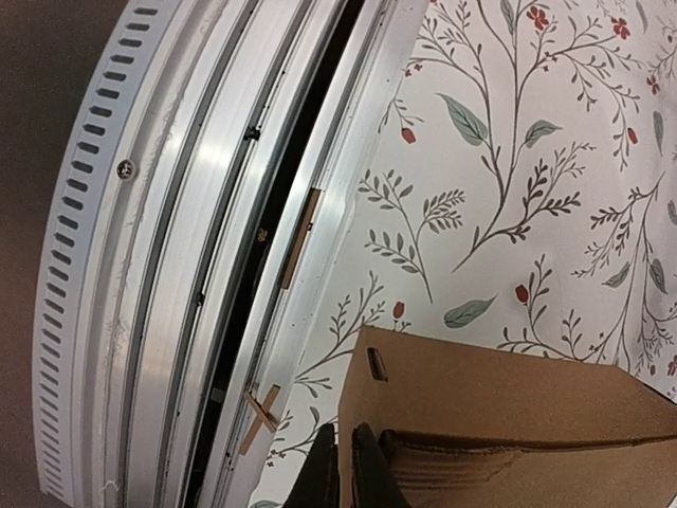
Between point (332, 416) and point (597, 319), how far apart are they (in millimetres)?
171

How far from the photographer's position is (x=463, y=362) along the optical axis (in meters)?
0.153

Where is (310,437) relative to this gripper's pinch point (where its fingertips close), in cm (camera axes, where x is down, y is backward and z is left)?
(5.2, -9.3, 1.8)

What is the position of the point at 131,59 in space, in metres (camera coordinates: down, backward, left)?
(-0.110, -0.163, 0.120)

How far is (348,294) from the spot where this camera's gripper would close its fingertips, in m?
0.091

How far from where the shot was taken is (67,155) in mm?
167

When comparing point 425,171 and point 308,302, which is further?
point 308,302

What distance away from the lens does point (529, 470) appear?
8.5 centimetres

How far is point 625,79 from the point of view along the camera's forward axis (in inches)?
6.64

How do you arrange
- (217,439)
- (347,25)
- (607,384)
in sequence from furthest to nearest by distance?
(217,439) > (347,25) > (607,384)

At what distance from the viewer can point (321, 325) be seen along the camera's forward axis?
180 millimetres

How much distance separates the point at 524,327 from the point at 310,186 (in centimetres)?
14.2

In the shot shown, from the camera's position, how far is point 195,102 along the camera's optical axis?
0.167 meters

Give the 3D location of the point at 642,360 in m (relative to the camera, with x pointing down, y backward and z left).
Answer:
(0.077, -0.187, -0.216)

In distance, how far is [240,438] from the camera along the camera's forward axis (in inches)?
8.10

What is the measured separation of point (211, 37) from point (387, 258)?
15.2 cm

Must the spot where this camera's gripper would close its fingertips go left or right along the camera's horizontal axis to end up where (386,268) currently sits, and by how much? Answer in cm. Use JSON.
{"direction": "right", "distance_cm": 2.2}

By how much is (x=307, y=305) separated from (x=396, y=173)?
8.5cm

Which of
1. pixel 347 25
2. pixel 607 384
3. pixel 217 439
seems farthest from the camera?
pixel 217 439

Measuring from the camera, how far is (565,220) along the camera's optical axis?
0.177 meters

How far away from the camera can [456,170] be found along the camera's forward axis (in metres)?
0.173

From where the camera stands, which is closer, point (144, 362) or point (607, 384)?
point (607, 384)

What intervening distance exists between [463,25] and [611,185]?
0.426 feet

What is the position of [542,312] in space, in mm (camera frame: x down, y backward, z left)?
(34, -181, -115)

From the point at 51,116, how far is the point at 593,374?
1.179ft

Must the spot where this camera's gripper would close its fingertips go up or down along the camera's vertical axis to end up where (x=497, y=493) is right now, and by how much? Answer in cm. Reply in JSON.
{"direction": "down", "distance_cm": 2.2}
